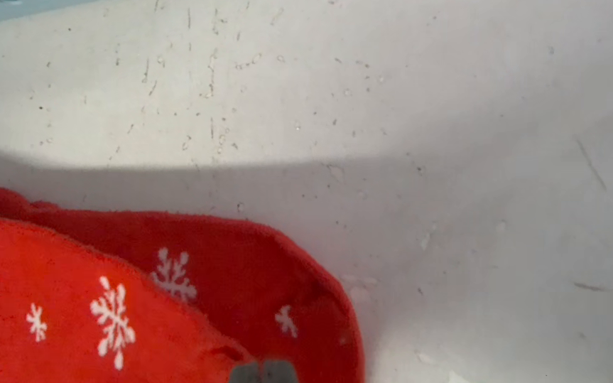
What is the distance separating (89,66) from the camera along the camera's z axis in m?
0.19

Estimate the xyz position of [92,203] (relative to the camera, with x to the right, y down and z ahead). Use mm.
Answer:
(-89, 4, 191)

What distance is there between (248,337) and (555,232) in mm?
96

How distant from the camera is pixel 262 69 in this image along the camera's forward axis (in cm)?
16.8

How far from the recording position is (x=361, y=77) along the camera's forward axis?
158mm

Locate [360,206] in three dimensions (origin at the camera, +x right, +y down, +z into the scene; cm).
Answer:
(1.6, 0.3, 16.0)

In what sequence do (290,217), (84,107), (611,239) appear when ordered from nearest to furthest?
(611,239) < (290,217) < (84,107)

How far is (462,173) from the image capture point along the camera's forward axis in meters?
0.15

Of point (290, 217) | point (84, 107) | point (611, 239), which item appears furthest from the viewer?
point (84, 107)

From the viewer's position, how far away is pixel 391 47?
6.08 inches

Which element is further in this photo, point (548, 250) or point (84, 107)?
point (84, 107)

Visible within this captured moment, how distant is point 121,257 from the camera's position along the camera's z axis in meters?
0.17

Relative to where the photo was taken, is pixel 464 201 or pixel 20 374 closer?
pixel 464 201

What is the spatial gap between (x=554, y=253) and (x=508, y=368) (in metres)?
0.03

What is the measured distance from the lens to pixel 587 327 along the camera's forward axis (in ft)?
0.47

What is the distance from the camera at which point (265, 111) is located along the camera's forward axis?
16.8 cm

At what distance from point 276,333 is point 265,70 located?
8.3cm

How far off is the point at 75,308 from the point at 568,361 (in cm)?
15.1

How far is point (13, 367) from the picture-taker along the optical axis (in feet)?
0.59

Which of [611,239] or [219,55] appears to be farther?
[219,55]

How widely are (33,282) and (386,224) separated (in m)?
0.13

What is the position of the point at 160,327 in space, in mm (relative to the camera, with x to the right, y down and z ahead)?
(-45, 37, 148)
